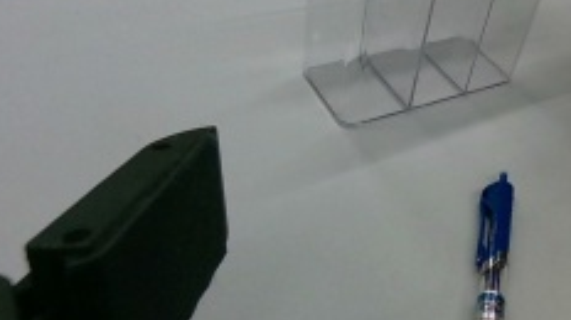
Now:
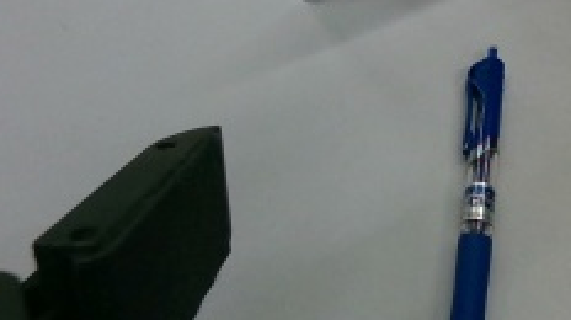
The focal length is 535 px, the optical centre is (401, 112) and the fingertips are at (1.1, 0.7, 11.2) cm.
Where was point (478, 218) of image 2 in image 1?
out of view
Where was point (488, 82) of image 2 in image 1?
[499, 202]
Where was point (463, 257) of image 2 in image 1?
out of view
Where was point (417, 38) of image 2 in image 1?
[437, 162]
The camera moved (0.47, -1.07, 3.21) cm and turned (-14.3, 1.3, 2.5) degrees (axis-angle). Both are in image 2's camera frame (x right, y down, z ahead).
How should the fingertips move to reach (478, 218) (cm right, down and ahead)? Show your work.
Match in image 1: out of view, so can't triangulate
Depth by eye ≈ 18.7 cm
Right of the camera = (x - centre x) × depth / focal length = (478 - 401) × 18.7 / 535 = 2.7 cm
Down from the camera = (y - centre y) × depth / focal length = (218 - 112) × 18.7 / 535 = 3.7 cm
Offset = (right, down, depth) - fingertips = (2.7, 3.7, 18.7) - (1.1, 0.7, 11.2) = (1.6, 3.0, 7.5) cm
Would closing now pinch that exact spot? no
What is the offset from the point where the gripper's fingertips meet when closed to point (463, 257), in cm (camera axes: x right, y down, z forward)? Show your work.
Match in image 1: out of view, so can't triangulate
Depth by eye ≈ 18.0 cm
Right of the camera = (x - centre x) × depth / focal length = (463 - 401) × 18.0 / 535 = 2.1 cm
Down from the camera = (y - centre y) × depth / focal length = (257 - 112) × 18.0 / 535 = 4.9 cm
Offset = (right, down, depth) - fingertips = (2.1, 4.9, 18.0) - (1.1, 0.7, 11.2) = (1.0, 4.2, 6.8) cm
Would closing now pinch that exact spot? no
